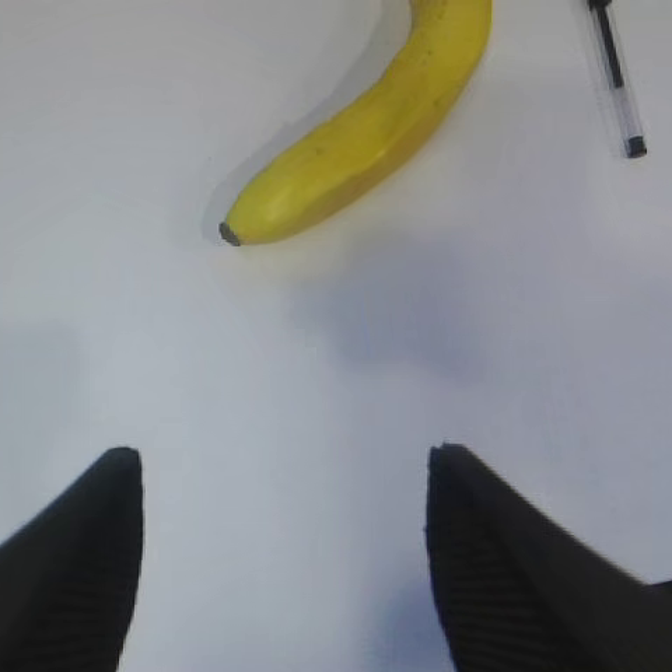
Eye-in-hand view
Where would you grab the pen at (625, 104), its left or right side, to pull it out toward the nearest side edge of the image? Right.
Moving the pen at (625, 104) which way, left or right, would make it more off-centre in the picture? Right.
